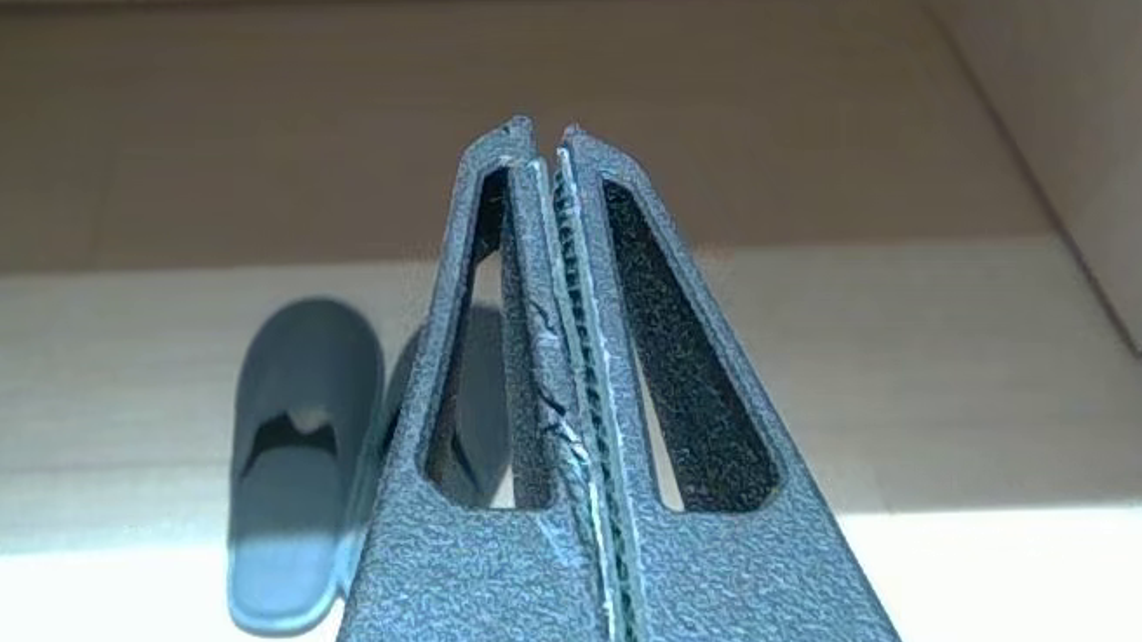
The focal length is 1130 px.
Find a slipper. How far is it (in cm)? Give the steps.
Position in the image: (312, 362)
Edge pixels: (283, 633), (317, 299)
Size in the image = √((317 − 283)² + (633 − 299)²) = 336 px
True size ≈ 25.4 cm
Depth = focal length × true size ÷ size in the image = 1130 × 25.4 ÷ 336 = 85.4 cm
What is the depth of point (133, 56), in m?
1.154
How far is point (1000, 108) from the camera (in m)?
1.082
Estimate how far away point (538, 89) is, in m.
1.113
